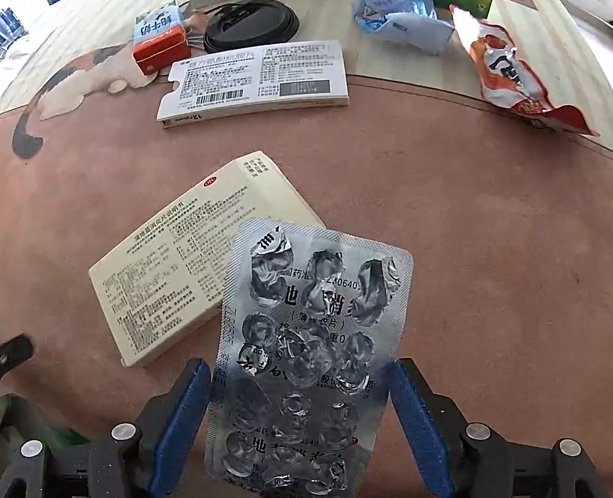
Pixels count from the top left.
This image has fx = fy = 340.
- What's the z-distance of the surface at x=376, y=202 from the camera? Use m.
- 0.198 m
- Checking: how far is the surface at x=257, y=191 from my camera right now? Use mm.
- 195 mm
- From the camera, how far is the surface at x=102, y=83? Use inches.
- 10.9 in
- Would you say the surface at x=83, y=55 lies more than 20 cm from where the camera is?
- yes
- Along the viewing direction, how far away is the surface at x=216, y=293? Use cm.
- 17.4 cm
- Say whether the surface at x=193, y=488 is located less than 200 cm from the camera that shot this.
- yes
